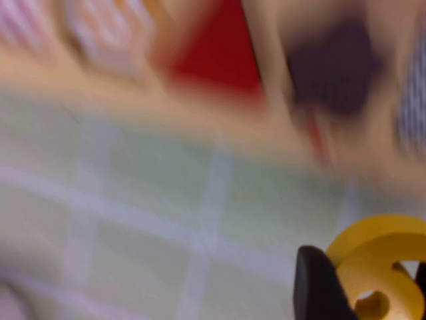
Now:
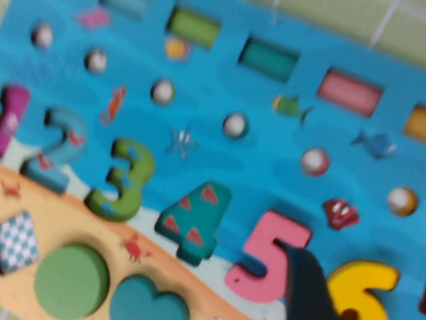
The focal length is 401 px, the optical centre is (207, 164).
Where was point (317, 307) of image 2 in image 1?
on the gripper
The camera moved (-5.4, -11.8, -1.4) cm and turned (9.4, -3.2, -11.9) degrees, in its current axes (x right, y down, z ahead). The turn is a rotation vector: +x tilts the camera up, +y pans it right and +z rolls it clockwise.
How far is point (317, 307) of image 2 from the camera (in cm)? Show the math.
In image 1: it moves with the camera, so can't triangulate
Estimated depth ≈ 8.1 cm
